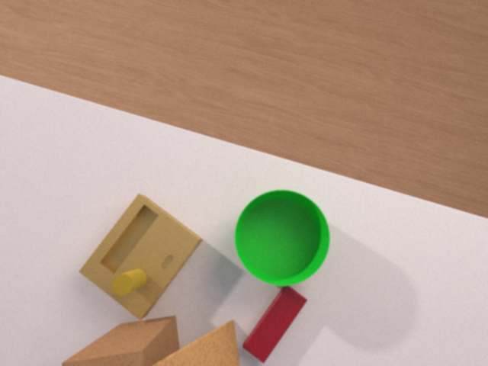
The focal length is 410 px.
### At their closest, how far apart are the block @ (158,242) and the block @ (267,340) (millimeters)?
115 mm.

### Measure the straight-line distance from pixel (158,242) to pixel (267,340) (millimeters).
174 mm.

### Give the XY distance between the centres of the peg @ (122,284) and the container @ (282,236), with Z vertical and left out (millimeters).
176 mm.

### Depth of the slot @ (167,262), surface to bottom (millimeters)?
3 mm.

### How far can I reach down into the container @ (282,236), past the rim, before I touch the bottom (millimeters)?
57 mm.

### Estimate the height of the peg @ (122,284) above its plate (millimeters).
58 mm.

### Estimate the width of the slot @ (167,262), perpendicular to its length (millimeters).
9 mm.

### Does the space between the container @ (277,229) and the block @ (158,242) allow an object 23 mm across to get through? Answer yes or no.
Yes.

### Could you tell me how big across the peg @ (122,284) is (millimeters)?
22 mm.

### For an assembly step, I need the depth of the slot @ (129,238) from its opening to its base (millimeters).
16 mm.

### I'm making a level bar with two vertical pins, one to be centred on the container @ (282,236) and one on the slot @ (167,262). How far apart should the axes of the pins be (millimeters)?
137 mm.

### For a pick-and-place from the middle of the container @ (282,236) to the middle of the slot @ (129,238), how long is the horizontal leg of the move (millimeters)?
180 mm.

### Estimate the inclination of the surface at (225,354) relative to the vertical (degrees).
23°.

